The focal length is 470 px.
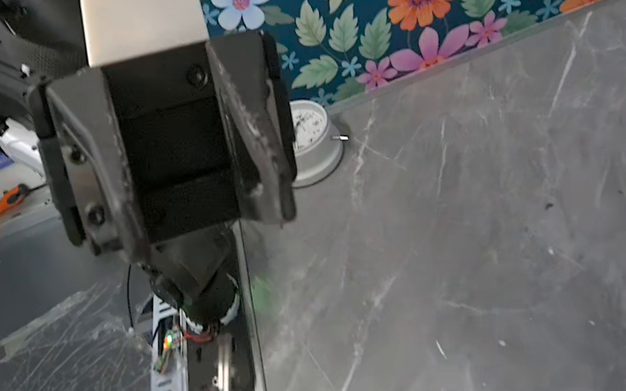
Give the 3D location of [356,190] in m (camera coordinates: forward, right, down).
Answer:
(0.623, 0.050, -0.009)

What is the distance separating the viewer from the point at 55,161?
16.2 cm

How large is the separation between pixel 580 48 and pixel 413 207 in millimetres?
312

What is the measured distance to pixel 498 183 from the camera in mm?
581

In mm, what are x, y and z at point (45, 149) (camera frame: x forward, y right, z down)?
(159, -98, -16)

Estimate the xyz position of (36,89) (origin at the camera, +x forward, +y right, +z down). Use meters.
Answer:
(0.148, -0.096, -0.035)

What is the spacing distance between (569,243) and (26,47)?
506 mm

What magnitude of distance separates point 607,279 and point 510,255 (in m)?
0.076

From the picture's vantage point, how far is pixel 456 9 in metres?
0.756

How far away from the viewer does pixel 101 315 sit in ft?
1.919

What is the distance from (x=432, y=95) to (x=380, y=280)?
281 mm

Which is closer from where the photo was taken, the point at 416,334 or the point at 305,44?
the point at 416,334

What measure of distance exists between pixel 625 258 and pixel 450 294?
0.152 meters

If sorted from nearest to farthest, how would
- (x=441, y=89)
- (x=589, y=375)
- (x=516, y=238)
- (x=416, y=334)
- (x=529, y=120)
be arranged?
(x=589, y=375)
(x=416, y=334)
(x=516, y=238)
(x=529, y=120)
(x=441, y=89)

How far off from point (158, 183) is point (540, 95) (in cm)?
58.7

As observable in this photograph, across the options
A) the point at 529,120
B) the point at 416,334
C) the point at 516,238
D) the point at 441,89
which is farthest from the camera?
the point at 441,89

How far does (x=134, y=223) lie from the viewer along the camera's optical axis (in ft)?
0.435

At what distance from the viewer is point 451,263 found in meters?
0.537

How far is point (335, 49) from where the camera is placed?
747 mm

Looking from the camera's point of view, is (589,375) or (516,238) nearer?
(589,375)

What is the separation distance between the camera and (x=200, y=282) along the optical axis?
0.465 metres

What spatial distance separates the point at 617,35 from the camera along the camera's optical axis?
67.8 centimetres
